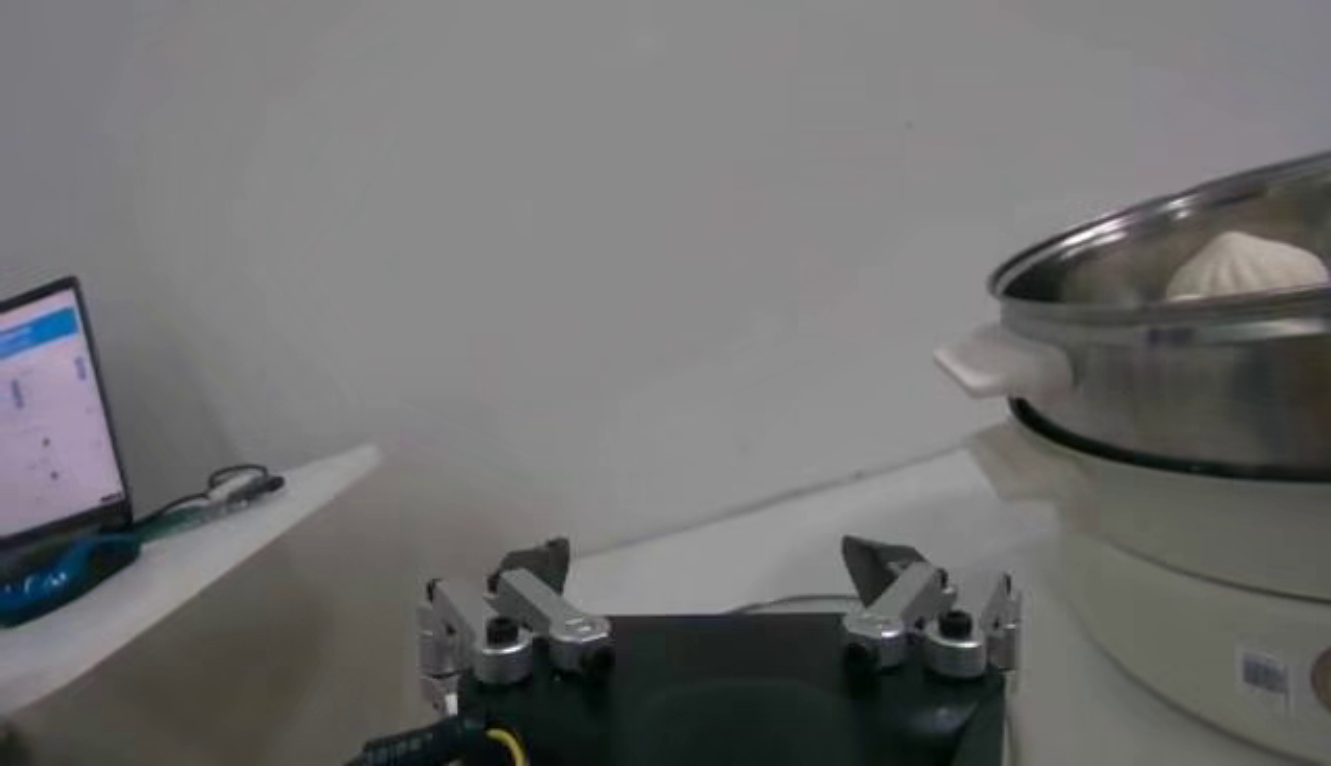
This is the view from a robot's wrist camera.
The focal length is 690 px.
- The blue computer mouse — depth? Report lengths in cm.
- ~45.6 cm
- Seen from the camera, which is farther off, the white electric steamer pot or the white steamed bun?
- the white steamed bun
